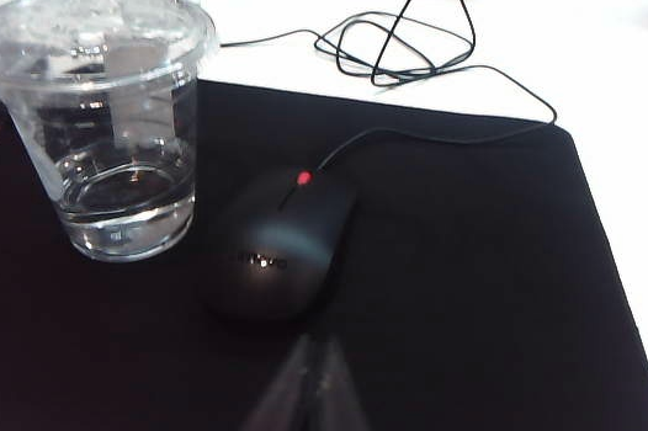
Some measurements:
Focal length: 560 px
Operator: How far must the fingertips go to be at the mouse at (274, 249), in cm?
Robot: 15.3 cm
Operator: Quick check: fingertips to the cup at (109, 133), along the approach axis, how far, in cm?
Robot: 12.4 cm
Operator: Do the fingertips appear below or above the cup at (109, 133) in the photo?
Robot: Below
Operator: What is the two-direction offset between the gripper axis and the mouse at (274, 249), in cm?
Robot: Left: 3.7 cm, down: 8.6 cm
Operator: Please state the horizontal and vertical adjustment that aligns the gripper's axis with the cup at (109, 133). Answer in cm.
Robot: Left: 9.6 cm, down: 2.9 cm
